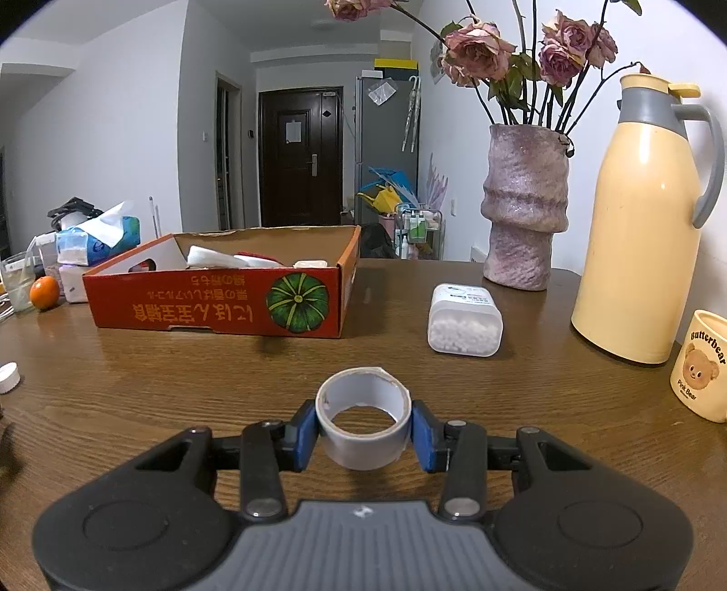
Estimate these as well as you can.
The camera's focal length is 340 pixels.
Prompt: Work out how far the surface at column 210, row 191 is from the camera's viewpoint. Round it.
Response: 113 inches.

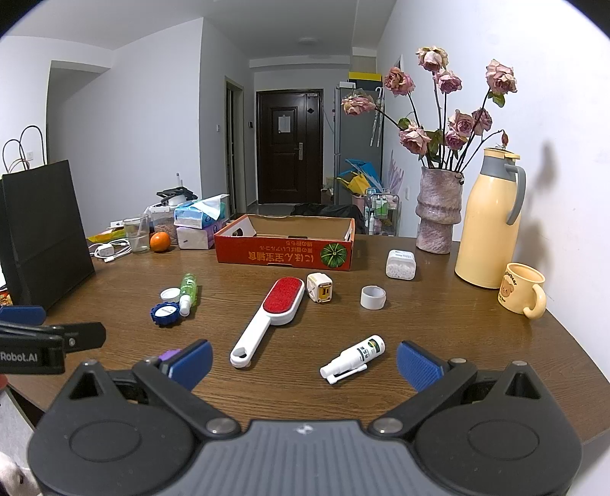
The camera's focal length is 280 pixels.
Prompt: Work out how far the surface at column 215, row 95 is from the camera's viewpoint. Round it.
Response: 110 inches.

